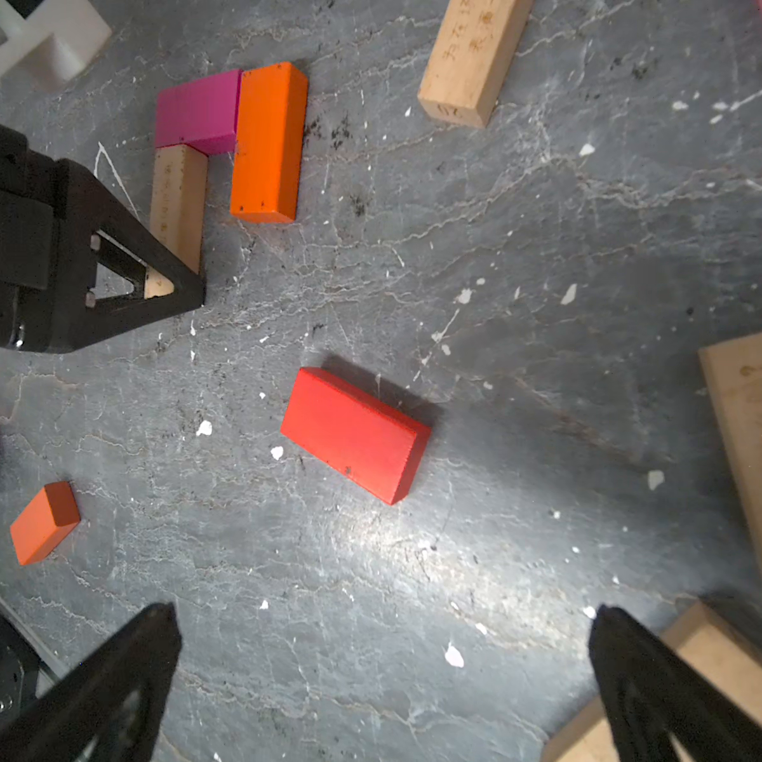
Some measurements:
Input: How far off is the red block seen at [355, 432] from whoever took this picture?
Output: It's 17.1cm away.
Input: In this image, is the red block seen at [355, 432] narrower than 1cm?
Output: No.
Input: How long is the red block seen at [355, 432], as best you can tell?
Output: I'd put the red block seen at [355, 432] at 6.2cm.
